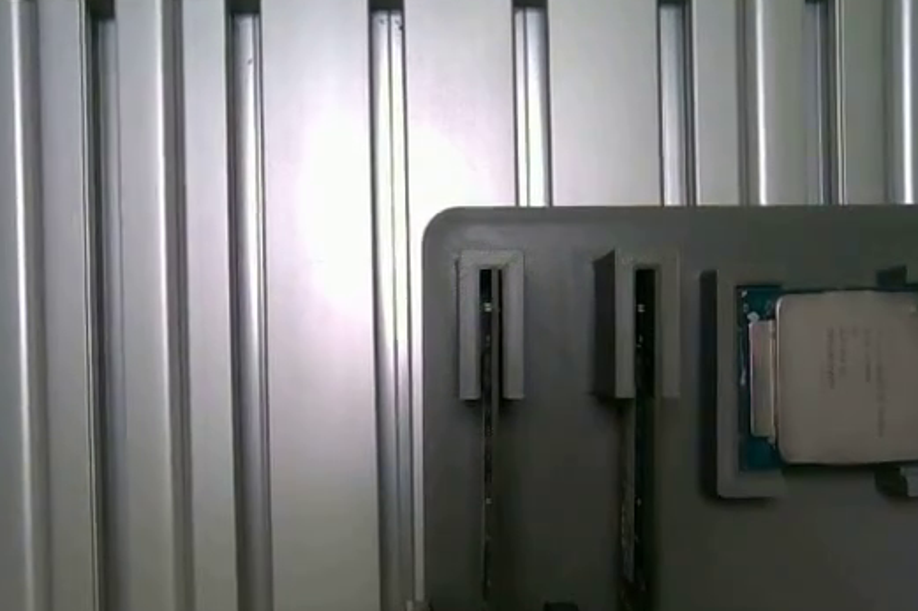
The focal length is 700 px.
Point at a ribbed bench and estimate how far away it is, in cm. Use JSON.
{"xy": [103, 388], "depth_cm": 19.3}
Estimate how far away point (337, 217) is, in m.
0.191
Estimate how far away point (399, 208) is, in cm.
19.2
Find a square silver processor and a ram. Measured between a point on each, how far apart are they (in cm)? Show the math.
Square silver processor: pixel (848, 375), depth ~ 16.8 cm
Ram: pixel (488, 479), depth ~ 17.8 cm
Difference across the image ~ 9.1 cm
Depth difference = 17.8 - 16.8 = 1.0 cm
Total distance = sqrt(difference across the image**2 + depth difference**2) = sqrt(9.1**2 + 1.0**2) = 9.2 cm
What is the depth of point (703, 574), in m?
0.182
